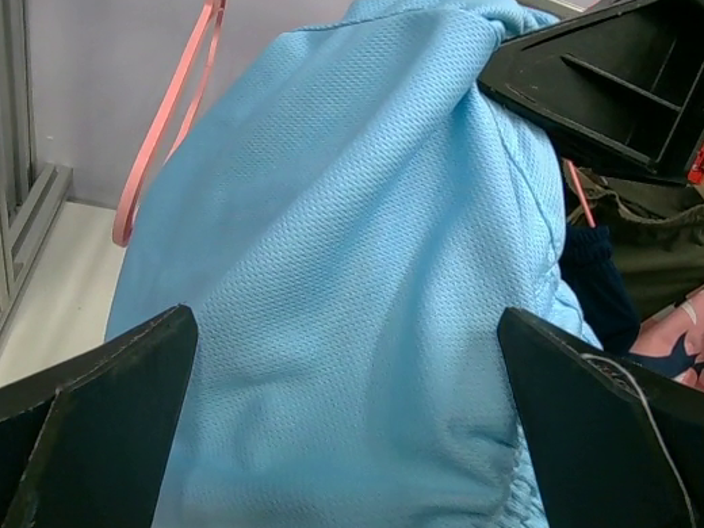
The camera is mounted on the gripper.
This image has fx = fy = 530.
How far into the scene is the blue cloth at [344, 329], counting from the camera?
(a) 16.1 cm
(b) 9.1 cm
-> a
How far is the spot at [689, 460] from where the picture was taken?
(a) 6.8 cm
(b) 9.9 cm
-> a
Which sits in front relative to the camera, the spot at [628, 500] or the spot at [115, 134]?
(a) the spot at [115, 134]
(b) the spot at [628, 500]
-> b
